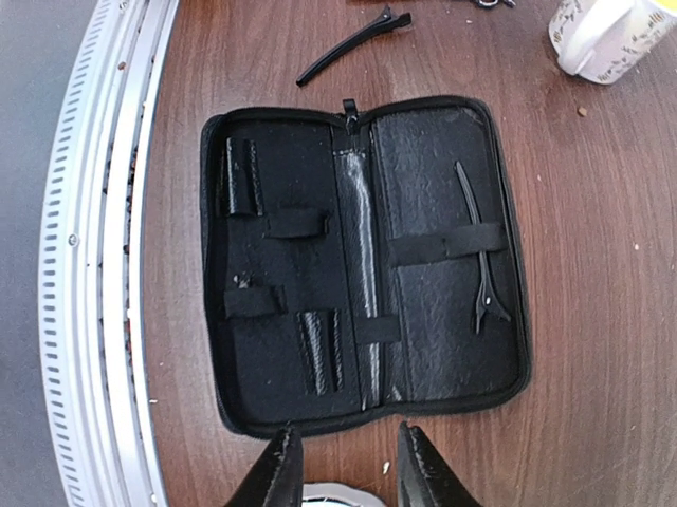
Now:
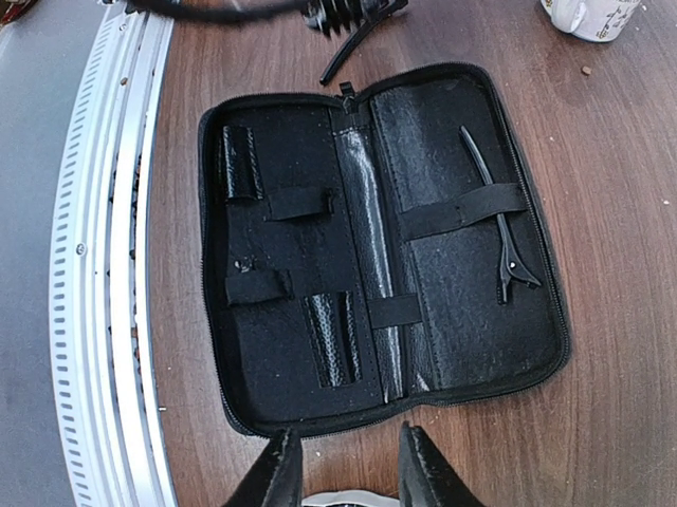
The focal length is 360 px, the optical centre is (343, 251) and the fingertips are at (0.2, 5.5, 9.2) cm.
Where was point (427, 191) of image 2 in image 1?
[418, 221]
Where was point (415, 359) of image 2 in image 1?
[392, 373]
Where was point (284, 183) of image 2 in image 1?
[283, 200]
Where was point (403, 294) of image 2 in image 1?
[386, 315]
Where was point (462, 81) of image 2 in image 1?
[463, 115]
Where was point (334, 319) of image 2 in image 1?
[323, 335]
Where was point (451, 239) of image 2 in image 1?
[434, 269]
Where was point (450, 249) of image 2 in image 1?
[432, 278]
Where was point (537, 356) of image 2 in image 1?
[500, 379]
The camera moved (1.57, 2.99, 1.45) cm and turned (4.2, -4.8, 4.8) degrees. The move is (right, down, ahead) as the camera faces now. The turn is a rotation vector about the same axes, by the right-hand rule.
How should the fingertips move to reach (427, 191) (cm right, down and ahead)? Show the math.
In image 1: (418, 221)
Lens distortion: small
With the camera's turn undone = (418, 221) rotated by (-4.2, 4.8, -4.8) degrees = (448, 240)
Disparity in y = 240 - 191 = 49 px
Pixels from centre = 240 - 251 = -11 px
Depth = (focal length * move down - pixels from centre * move ahead) / disparity = (360 * 2.99 - (-11) * 1.45) / 49 = (1076.4 - (-15.95)) / 49 = 1092.35 / 49 = 22.3 cm
Right of the camera: about 5.4 cm
Down from the camera: about -3.8 cm
Offset = (right, down, depth) - fingertips = (5.4, -3.8, 22.3) - (0.2, 5.5, 9.2) = (5.2, -9.3, 13.1) cm
Would the fingertips close on that exact spot? no
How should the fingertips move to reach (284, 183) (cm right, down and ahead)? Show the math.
In image 1: (283, 200)
Lens distortion: small
With the camera's turn undone = (283, 200) rotated by (-4.2, 4.8, -4.8) degrees = (311, 231)
Disparity in y = 231 - 183 = 48 px
Pixels from centre = 231 - 251 = -20 px
Depth = (focal length * move down - pixels from centre * move ahead) / disparity = (360 * 2.99 - (-20) * 1.45) / 48 = (1076.4 - (-29)) / 48 = 1105.4 / 48 = 23.0 cm
Right of the camera: about -3.9 cm
Down from the camera: about -4.5 cm
Offset = (right, down, depth) - fingertips = (-3.9, -4.5, 23.0) - (0.2, 5.5, 9.2) = (-4.1, -10.0, 13.8) cm
Would the fingertips close on that exact spot? no
